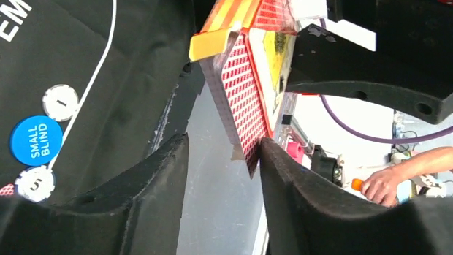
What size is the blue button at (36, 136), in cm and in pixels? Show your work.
Actual span ≈ 5.1 cm
Edges: (36, 115), (36, 166)
Apparent span = 166 - 115 = 51 px
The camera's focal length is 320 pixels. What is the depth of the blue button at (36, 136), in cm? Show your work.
Distance from the camera = focal length * actual span / apparent span = 320 * 5.1 / 51 = 32.0 cm
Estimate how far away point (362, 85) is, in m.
0.170
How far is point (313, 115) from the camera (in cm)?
104.2
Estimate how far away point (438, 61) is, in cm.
15.0
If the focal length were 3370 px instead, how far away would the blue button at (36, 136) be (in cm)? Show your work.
Distance from the camera = focal length * actual span / apparent span = 3370 * 5.1 / 51 = 337.0 cm
